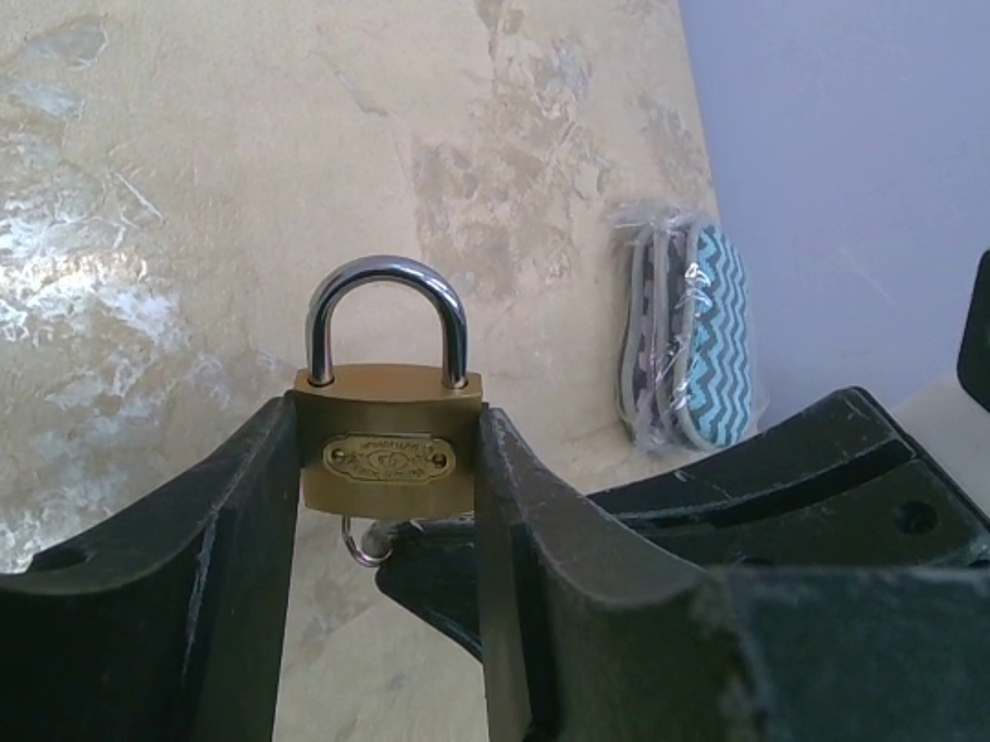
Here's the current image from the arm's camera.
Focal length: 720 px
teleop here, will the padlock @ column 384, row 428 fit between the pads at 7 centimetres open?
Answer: yes
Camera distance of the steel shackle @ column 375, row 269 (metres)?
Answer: about 0.131 metres
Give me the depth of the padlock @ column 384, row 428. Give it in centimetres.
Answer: about 14.0 centimetres
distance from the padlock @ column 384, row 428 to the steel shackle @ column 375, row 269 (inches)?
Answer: about 1.3 inches
